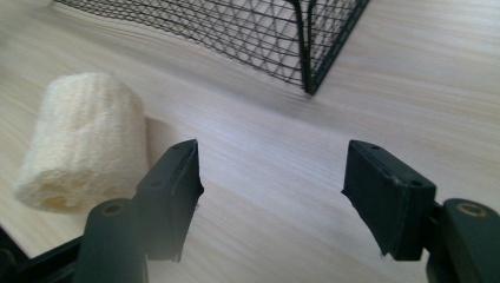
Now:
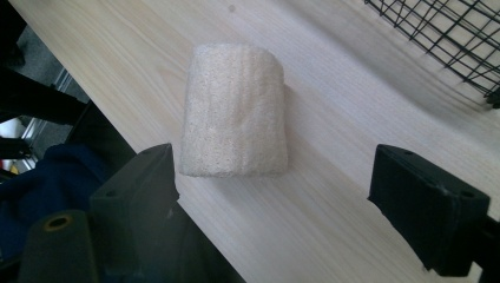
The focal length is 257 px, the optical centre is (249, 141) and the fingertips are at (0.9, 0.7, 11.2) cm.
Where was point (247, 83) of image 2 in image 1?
[89, 98]
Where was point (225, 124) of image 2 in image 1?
[60, 129]
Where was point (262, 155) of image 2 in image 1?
[100, 155]
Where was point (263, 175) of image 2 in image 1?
[103, 176]
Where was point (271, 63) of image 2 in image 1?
[119, 85]
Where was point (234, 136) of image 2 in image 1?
[67, 138]
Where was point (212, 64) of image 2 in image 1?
[59, 89]
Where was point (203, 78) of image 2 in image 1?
[48, 101]
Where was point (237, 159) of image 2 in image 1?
[66, 157]
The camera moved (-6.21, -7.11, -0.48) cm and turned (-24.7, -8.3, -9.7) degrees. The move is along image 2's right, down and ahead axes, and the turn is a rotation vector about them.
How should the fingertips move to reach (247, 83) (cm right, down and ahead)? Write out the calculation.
Match in image 1: (89, 98)
Lens distortion: small
With the camera's turn undone = (89, 98) rotated by (24.7, 8.3, 9.7) degrees = (131, -53)
Parallax in y = -53 - 83 = -136 px
Pixels from centre = -53 - 141 = -194 px
Depth = (focal length * move down - pixels from centre * move ahead) / parallax = (257 * (-7.11) - (-194) * (-0.48)) / (-136) = (-1827.27 - 93.12) / (-136) = -1920.39 / (-136) = 14.1 cm
Right of the camera = (x - centre x) * depth / focal length = (247 - 249) * 14.1 / 257 = -0.1 cm
Down from the camera = (y - centre y) * depth / focal length = (83 - 141) * 14.1 / 257 = -3.2 cm
From the fingertips = (right, down, depth) - fingertips = (-0.1, -3.2, 14.1) - (0.9, 0.7, 11.2) = (-1.0, -3.9, 2.9) cm
Is that point where the fingertips would close? no
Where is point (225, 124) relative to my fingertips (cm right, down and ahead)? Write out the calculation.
Match in image 1: (60, 129)
Lens distortion: small
With the camera's turn undone = (60, 129) rotated by (24.7, 8.3, 9.7) degrees = (105, -17)
Parallax in y = -17 - 124 = -141 px
Pixels from centre = -17 - 141 = -158 px
Depth = (focal length * move down - pixels from centre * move ahead) / parallax = (257 * (-7.11) - (-158) * (-0.48)) / (-141) = (-1827.27 - 75.84) / (-141) = -1903.11 / (-141) = 13.5 cm
Right of the camera = (x - centre x) * depth / focal length = (225 - 249) * 13.5 / 257 = -1.3 cm
Down from the camera = (y - centre y) * depth / focal length = (124 - 141) * 13.5 / 257 = -0.9 cm
From the fingertips = (right, down, depth) - fingertips = (-1.3, -0.9, 13.5) - (0.9, 0.7, 11.2) = (-2.2, -1.6, 2.3) cm
Is that point where the fingertips would close? no
